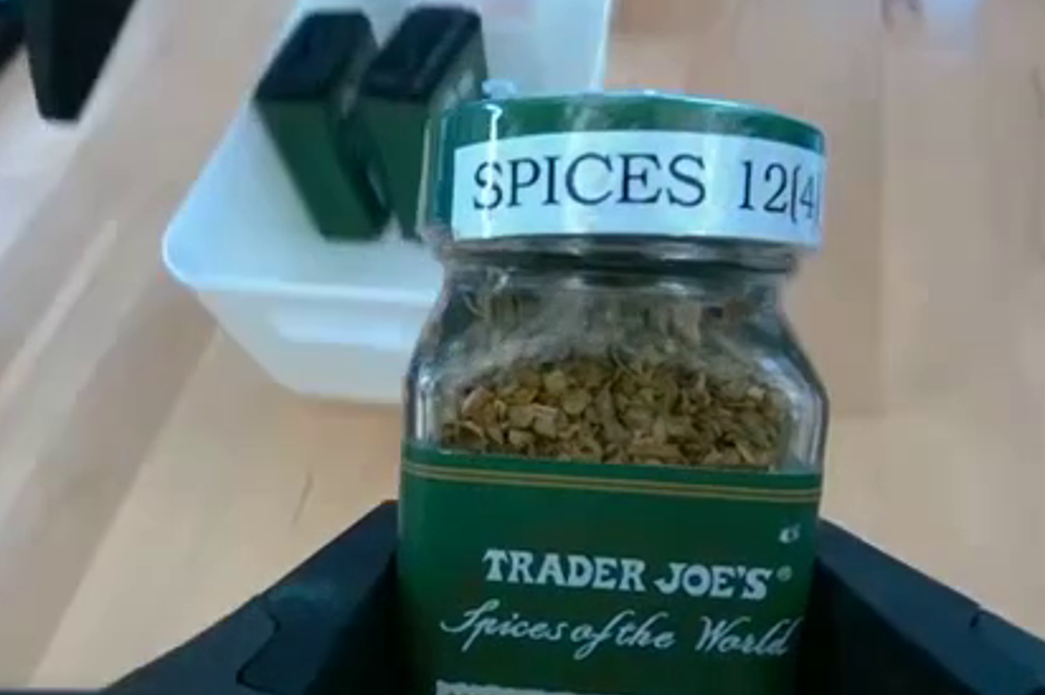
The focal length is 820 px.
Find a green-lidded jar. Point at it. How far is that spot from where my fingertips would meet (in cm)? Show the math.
Where the fingertips would meet: at (565, 545), depth: about 11.0 cm
Green-lidded jar: at (615, 429), depth: about 7.5 cm
Ahead = object depth - fingertip depth = 7.5 - 11.0 = -3.5 cm
Right of the fingertips: about 0.1 cm
Down from the fingertips: about -1.6 cm
Total distance = sqrt(ahead^2 + right^2 + down^2) = sqrt((-3.5)^2 + 0.1^2 + (-1.6)^2) = 3.8 cm
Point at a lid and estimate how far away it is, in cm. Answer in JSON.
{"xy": [602, 163], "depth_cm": 7.3}
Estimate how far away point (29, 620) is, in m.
0.307
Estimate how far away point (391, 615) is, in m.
0.085
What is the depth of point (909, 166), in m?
0.370
